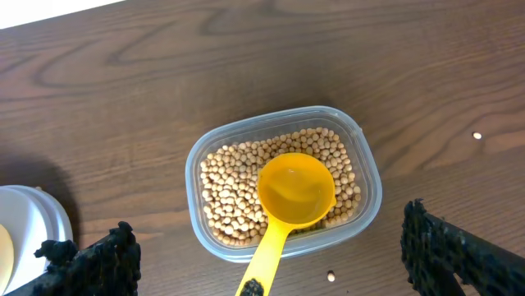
Does the TCP fall short of the yellow scoop at 293,197 after 25 cm along its heading?
no
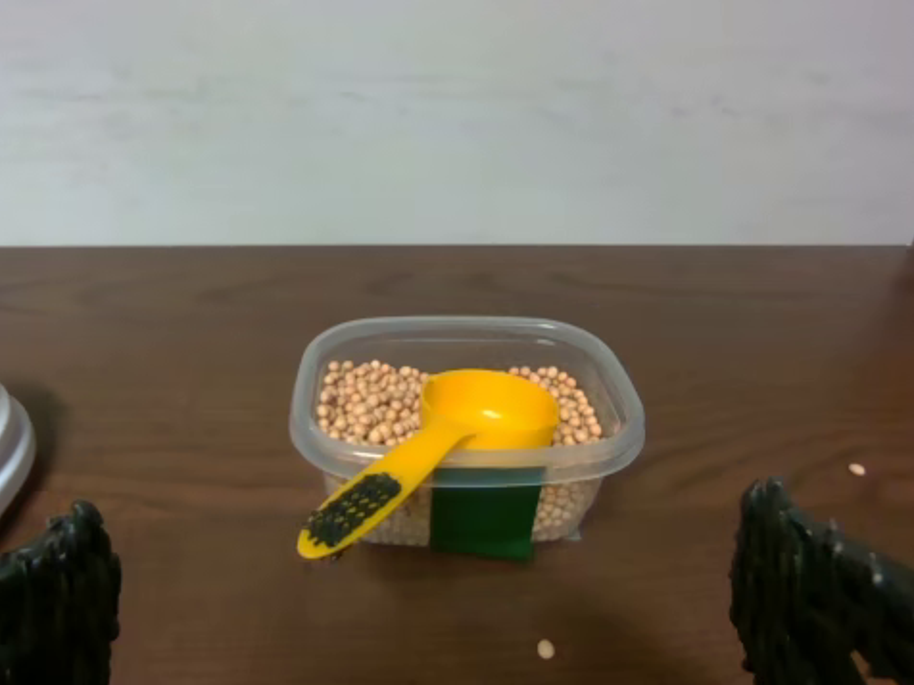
Does the TCP fall short of the tub at 454,517 after 7 cm along its heading?
yes
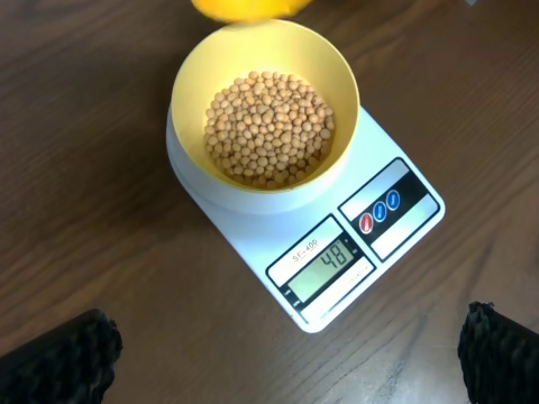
Does the TCP fall short of the bowl at 267,46 after 50 cm along its heading?
no
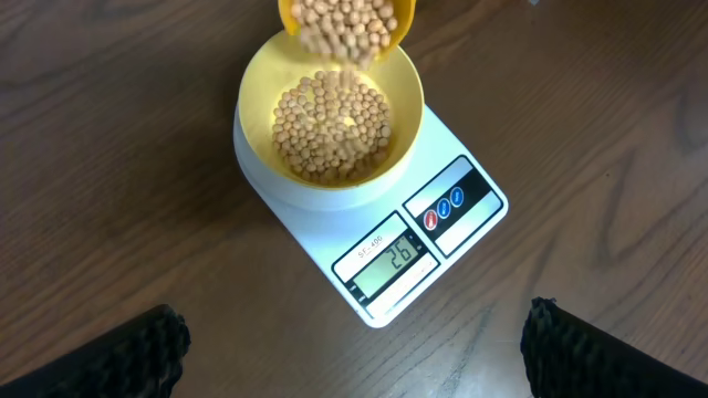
Does the TCP fall short of the pale yellow bowl at 331,116 after 45 cm along its heading?
no
